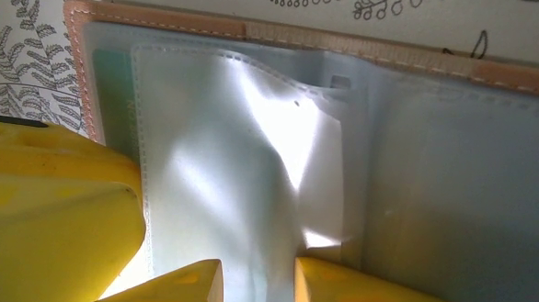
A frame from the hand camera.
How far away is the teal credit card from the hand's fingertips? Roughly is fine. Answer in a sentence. The Euclidean distance from the gripper fingertips to the teal credit card is 70 mm.
